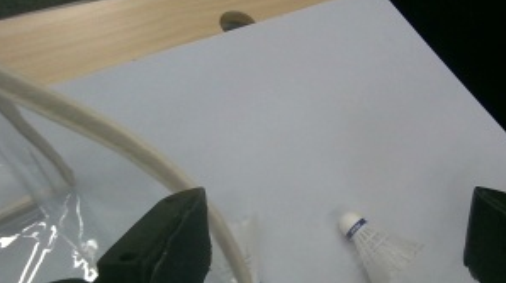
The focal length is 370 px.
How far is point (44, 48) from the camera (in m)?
0.368
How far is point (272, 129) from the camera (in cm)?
40.0
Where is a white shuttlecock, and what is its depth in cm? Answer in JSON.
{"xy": [389, 251], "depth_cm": 33.8}
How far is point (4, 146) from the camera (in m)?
0.300
